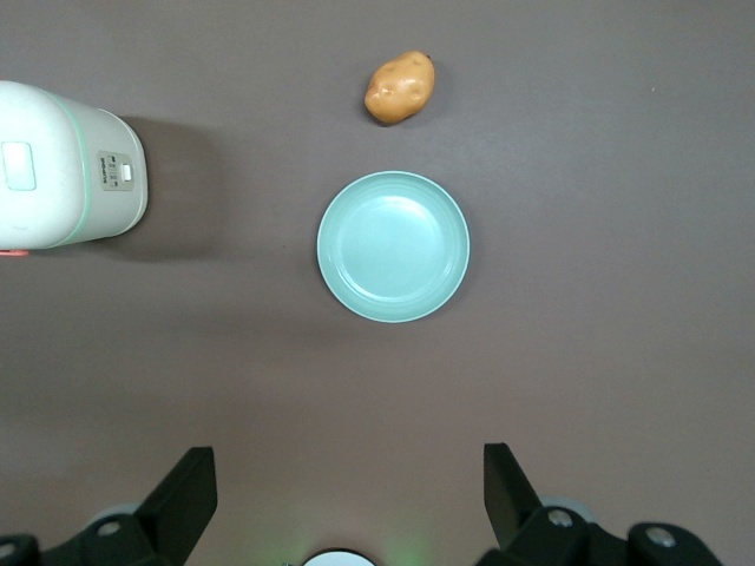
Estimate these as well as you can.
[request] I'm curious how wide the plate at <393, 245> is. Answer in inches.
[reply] around 7.9 in
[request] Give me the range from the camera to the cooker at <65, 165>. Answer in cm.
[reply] around 43.8 cm
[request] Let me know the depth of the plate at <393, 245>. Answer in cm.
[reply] around 60.6 cm
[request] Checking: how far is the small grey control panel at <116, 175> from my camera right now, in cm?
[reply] around 50.9 cm
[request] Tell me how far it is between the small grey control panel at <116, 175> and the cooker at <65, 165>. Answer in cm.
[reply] around 7.2 cm
